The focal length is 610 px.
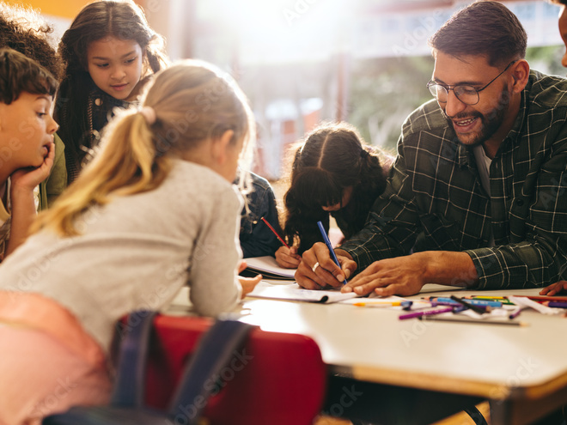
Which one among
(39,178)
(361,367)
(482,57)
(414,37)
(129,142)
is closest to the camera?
(361,367)

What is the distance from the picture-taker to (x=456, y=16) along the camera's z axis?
1.86 metres

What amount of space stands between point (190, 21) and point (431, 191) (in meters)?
4.44

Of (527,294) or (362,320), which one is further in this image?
(527,294)

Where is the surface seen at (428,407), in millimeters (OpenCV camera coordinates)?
(261, 353, 1132)

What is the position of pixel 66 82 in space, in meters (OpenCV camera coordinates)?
(-0.75, -0.45, 2.09)

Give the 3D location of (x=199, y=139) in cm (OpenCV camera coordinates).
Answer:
(-16, -14, 116)

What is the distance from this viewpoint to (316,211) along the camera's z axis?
6.73 ft

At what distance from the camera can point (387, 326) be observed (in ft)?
3.58

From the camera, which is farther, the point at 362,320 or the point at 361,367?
the point at 362,320

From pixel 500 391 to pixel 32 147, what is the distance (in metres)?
1.15

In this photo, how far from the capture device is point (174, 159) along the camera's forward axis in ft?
3.64

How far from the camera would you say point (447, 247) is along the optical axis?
2026 millimetres

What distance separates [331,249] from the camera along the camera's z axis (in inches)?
63.3

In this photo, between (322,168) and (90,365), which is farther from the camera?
(322,168)

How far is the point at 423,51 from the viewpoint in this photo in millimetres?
4882

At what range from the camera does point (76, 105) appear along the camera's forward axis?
208cm

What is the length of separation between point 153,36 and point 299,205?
0.81m

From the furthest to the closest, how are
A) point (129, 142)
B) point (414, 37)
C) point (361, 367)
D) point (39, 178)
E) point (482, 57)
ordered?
point (414, 37) → point (482, 57) → point (39, 178) → point (129, 142) → point (361, 367)

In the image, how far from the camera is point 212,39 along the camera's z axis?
577 cm

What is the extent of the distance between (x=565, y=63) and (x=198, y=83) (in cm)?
80

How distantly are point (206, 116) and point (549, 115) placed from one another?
1090 mm

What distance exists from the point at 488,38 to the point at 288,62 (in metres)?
3.81
